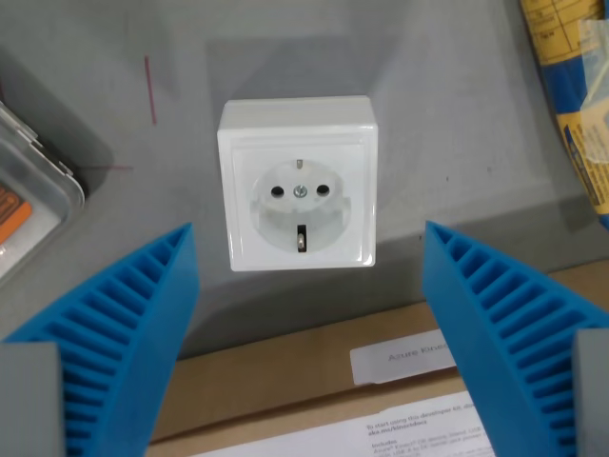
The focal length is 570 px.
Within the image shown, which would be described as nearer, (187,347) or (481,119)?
(481,119)

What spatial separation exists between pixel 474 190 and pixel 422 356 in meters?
0.08

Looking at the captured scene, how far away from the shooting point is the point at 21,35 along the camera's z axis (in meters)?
0.24

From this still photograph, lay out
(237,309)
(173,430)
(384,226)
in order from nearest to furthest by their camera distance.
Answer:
(173,430) → (384,226) → (237,309)

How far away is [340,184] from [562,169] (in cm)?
11.8

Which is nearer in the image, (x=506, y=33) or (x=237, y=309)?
(x=506, y=33)

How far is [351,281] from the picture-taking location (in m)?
0.30

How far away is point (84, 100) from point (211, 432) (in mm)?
158

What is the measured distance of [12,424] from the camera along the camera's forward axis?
0.08 meters

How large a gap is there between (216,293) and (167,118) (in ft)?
0.31

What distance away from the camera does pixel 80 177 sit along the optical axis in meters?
0.27

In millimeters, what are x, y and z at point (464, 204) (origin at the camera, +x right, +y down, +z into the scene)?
(77, -15, 281)

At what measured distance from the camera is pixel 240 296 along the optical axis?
303mm

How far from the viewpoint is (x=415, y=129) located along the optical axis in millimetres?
264

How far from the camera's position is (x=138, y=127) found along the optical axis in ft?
0.85

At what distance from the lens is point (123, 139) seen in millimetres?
263

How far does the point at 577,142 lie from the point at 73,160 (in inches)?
8.75

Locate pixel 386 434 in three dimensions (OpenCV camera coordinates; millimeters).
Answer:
(36, 91, 263)

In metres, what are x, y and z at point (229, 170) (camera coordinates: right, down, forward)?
(-0.030, -0.024, 0.221)

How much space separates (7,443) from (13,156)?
0.19 metres

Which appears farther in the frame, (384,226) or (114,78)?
(384,226)

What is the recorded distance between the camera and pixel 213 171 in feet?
0.89

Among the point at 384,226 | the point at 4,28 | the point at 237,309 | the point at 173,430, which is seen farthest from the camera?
the point at 237,309
